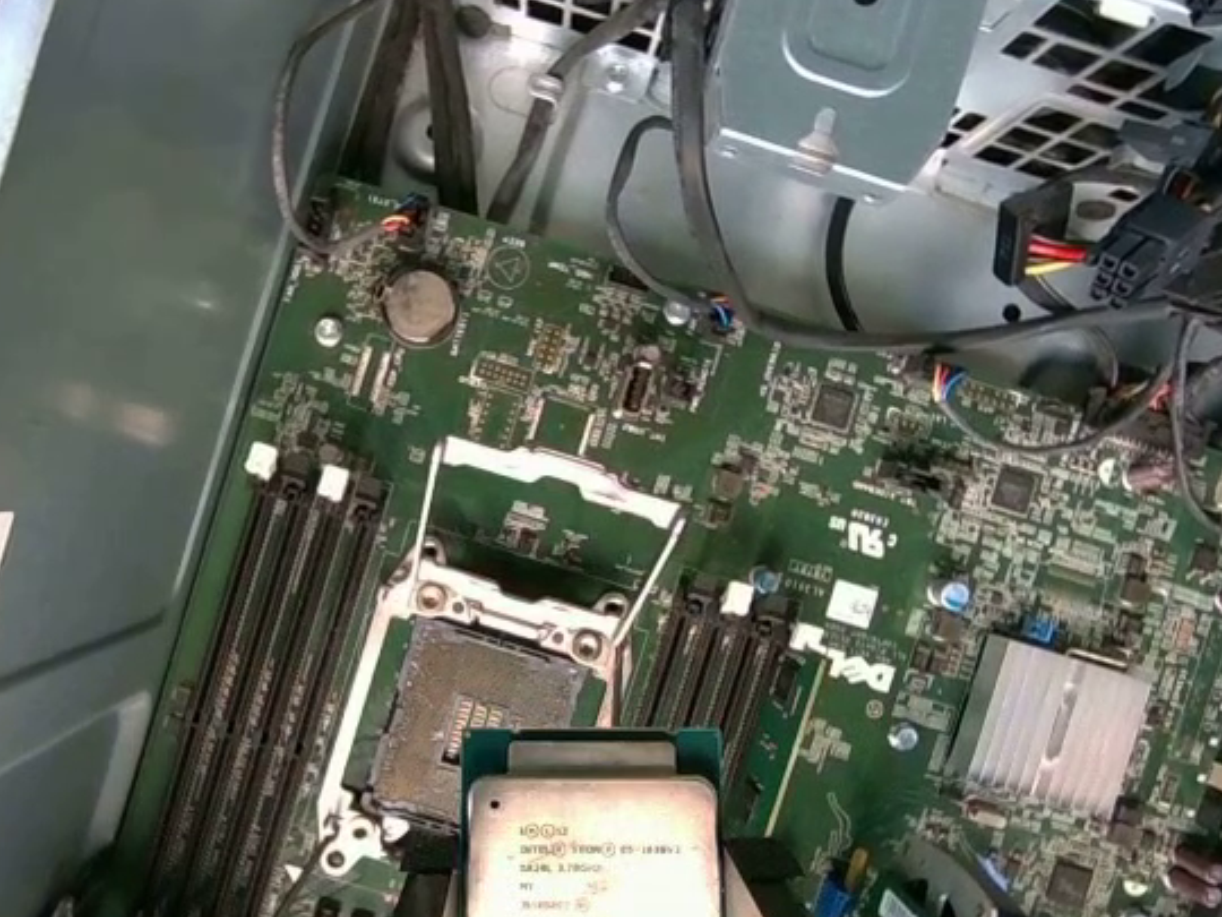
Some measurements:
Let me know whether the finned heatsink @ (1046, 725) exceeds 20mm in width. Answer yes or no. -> yes
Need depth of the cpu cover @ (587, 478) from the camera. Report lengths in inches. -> 10.2in
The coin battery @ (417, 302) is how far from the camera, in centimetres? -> 25.5cm
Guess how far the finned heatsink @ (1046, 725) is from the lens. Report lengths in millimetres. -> 249mm
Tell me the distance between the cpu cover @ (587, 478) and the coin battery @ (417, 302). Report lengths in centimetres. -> 7.0cm
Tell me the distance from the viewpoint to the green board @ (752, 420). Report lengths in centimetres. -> 26.0cm
